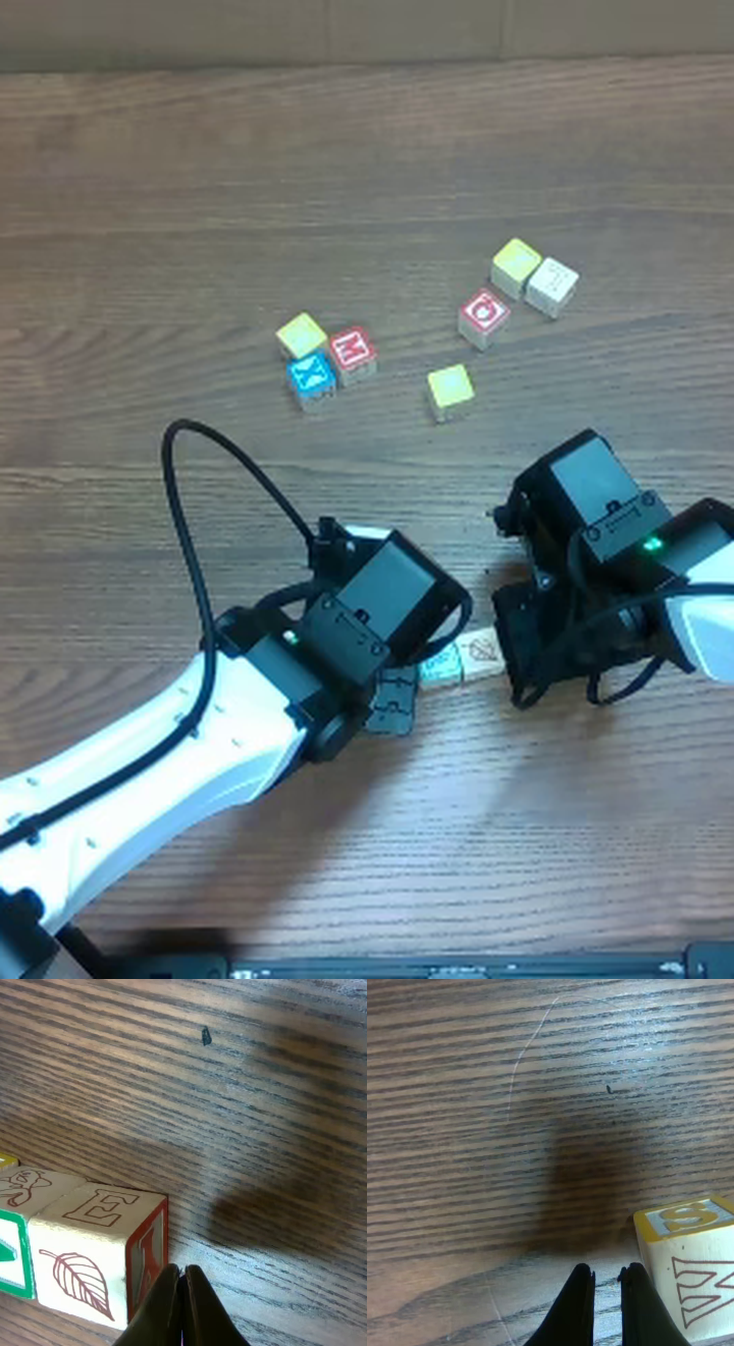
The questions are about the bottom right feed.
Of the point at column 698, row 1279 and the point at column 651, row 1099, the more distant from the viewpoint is the point at column 651, row 1099.
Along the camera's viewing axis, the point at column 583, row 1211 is 0.114m out.
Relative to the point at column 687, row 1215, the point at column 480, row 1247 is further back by 0.026m.
